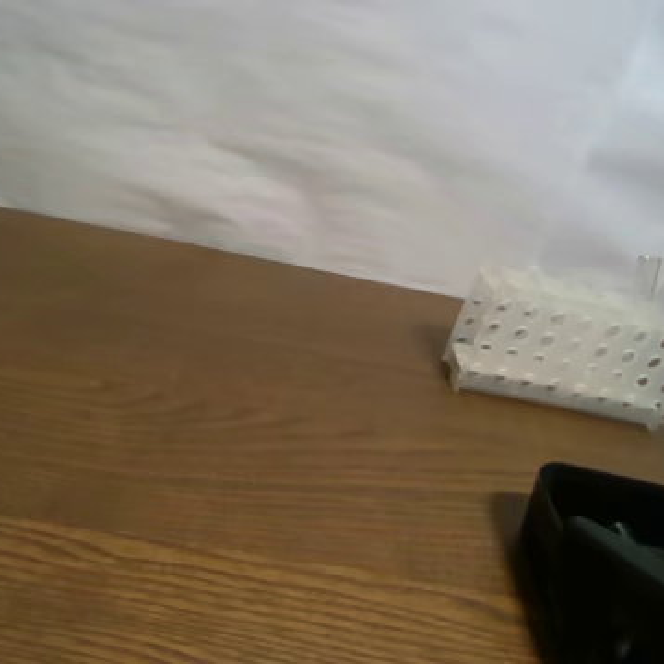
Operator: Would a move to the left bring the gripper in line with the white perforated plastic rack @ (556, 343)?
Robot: nope
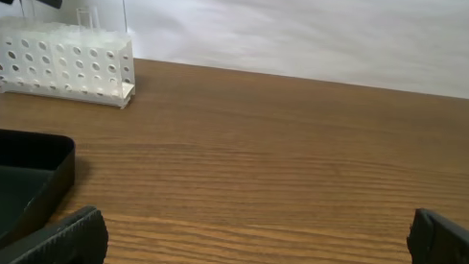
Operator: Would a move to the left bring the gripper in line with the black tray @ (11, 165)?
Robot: yep
